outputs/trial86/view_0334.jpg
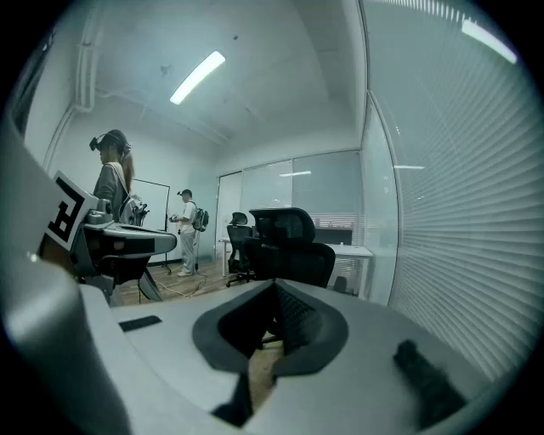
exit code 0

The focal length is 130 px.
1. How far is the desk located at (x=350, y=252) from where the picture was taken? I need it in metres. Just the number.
1.42
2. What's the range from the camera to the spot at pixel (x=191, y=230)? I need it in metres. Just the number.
2.29
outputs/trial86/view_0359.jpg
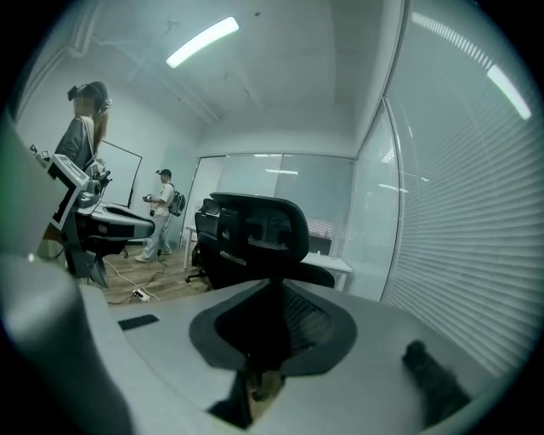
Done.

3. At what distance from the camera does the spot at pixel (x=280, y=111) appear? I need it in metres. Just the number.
2.41
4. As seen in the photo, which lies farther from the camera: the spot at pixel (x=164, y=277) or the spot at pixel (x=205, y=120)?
spot at pixel (x=205, y=120)
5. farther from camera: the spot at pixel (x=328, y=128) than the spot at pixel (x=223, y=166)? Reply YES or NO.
NO.
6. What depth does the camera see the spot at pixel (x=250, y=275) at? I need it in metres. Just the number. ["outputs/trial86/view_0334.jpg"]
2.16
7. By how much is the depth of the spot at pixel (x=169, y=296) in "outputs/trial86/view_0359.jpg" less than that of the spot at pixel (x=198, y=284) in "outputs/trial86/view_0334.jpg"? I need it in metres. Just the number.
0.78
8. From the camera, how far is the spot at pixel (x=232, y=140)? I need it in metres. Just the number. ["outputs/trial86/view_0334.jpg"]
3.40
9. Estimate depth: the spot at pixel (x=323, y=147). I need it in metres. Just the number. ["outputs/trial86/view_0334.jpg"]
2.18
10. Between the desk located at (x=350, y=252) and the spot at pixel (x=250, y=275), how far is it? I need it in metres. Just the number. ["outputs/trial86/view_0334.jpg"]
1.67
